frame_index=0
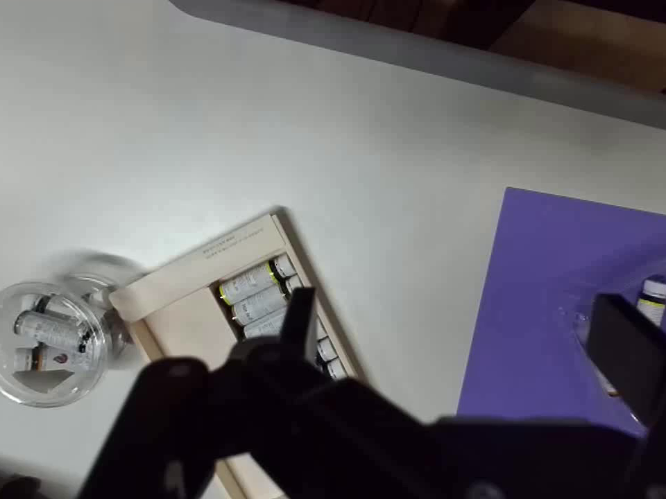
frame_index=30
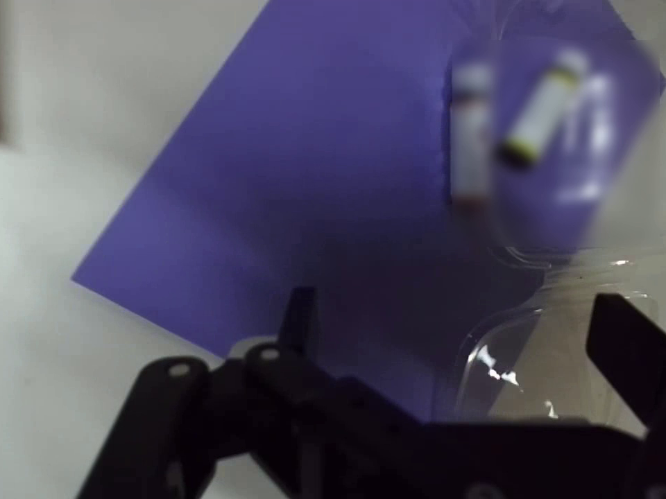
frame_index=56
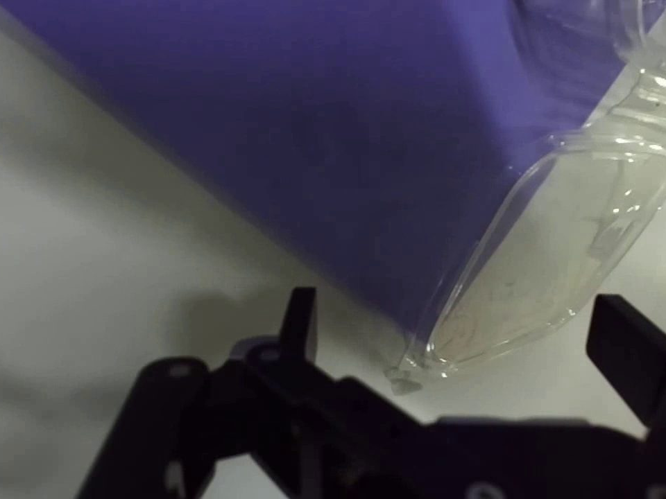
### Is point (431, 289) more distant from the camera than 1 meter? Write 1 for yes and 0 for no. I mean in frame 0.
0

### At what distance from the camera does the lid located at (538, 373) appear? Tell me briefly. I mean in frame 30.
About 0.358 meters from the camera.

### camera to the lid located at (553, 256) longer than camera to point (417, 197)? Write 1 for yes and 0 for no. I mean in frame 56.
1

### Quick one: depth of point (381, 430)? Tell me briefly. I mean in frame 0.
Approximately 0.085 meters.

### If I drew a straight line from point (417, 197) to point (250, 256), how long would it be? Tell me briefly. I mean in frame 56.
Just about 0.081 meters.

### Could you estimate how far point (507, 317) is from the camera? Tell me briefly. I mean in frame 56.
The camera is 0.309 meters from point (507, 317).

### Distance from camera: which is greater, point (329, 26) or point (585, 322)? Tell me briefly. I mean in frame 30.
Probably point (585, 322).

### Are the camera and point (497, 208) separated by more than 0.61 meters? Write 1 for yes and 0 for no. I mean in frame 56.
0

